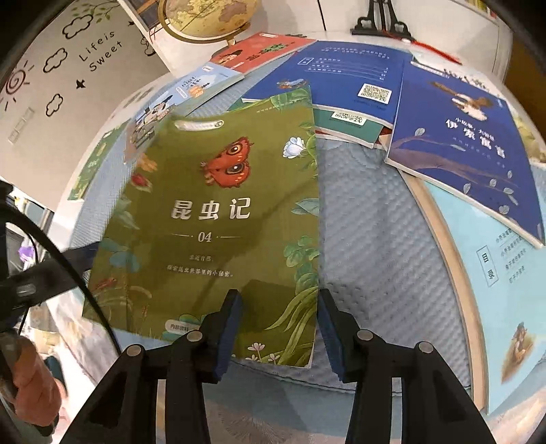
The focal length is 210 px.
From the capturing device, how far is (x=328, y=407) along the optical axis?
3.59 inches

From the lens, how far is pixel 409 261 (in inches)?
4.16

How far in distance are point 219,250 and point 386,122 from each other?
6.23 inches

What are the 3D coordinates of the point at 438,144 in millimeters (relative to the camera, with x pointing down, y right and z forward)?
(-72, 122, 110)

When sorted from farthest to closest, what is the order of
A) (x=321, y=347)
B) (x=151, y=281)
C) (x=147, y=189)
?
1. (x=147, y=189)
2. (x=151, y=281)
3. (x=321, y=347)

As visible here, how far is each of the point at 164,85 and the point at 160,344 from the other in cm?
60.0

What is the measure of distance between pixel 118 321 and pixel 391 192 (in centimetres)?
21.4

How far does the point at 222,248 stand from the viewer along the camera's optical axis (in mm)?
133

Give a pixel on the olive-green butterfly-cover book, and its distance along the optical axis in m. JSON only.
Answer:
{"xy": [218, 219], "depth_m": 0.141}

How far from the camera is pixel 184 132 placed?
0.570 feet

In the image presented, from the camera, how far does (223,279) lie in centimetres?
12.6

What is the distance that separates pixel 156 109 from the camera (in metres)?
0.28

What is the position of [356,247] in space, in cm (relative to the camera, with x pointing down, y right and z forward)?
(0.4, 4.8, 11.9)

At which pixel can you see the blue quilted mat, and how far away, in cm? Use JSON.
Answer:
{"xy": [371, 238], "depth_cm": 11.7}

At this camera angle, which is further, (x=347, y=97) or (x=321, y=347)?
(x=347, y=97)

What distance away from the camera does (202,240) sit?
13.6 centimetres

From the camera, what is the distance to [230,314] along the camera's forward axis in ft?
0.30

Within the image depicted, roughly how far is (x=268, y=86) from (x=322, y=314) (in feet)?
0.74

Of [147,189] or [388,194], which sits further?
[147,189]

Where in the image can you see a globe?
[208, 17]
